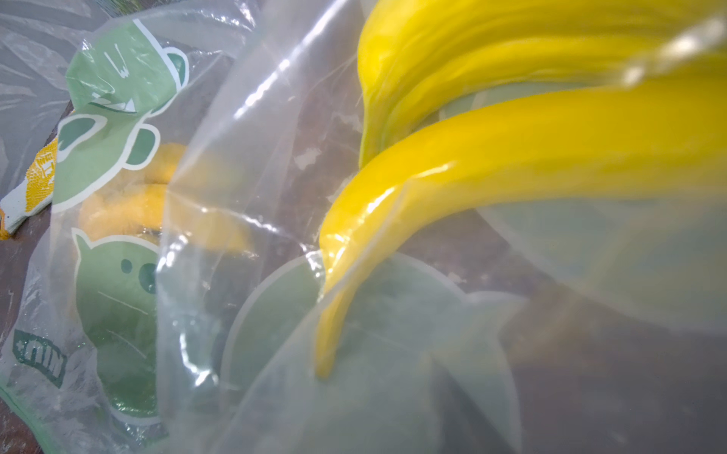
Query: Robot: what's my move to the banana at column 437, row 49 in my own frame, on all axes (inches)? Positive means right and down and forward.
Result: 1.1, -4.0, 1.8
